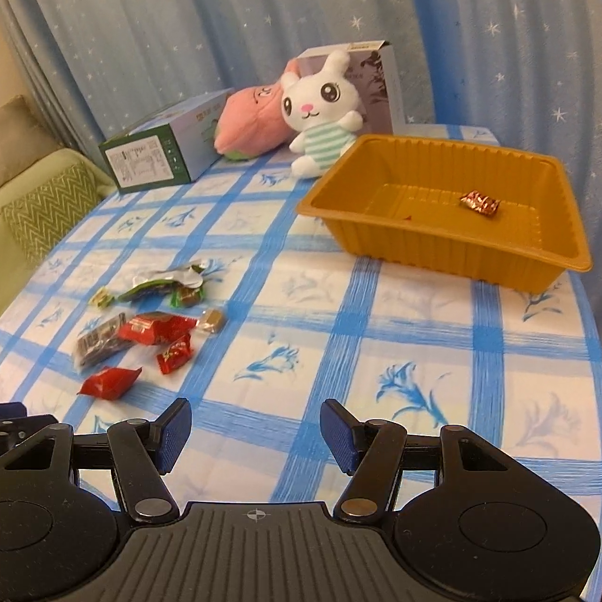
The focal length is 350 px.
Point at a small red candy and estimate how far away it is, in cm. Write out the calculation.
Pixel: (175, 354)
Endpoints: (159, 367), (190, 345)
Size in pixels = sqrt((190 - 159)^2 + (367 - 345)^2) = 38 px
True size: about 3.6 cm
Depth = focal length * true size / size in pixels = 350 * 3.6 / 38 = 33.2 cm
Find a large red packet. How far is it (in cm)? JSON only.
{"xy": [110, 381], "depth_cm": 30.3}
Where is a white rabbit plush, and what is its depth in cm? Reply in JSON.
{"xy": [319, 113], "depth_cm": 41.9}
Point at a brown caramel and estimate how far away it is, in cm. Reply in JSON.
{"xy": [211, 320], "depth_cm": 34.2}
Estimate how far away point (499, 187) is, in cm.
33.3
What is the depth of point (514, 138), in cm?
47.7
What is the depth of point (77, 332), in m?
0.416
